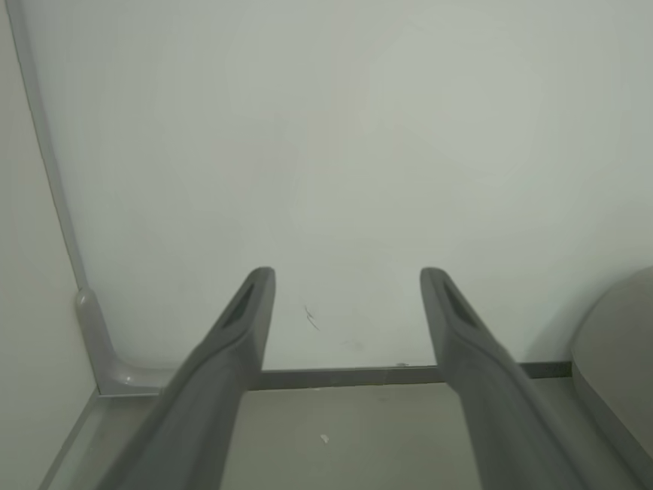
From where the picture was taken, point (x=417, y=197) is about 553 millimetres away.
Taking depth into account, point (x=633, y=37) and point (x=470, y=213) are 328 millimetres apart.
The range from the camera to point (x=470, y=213) is 570 millimetres.
In this photo, of point (x=605, y=5) and point (x=447, y=405), the more distant one is point (x=447, y=405).
The photo places point (x=633, y=37) at a depth of 448 millimetres.
The camera's distance to point (x=556, y=272) comes out to 635 millimetres.
Point (x=350, y=196) is at a depth of 548 millimetres.
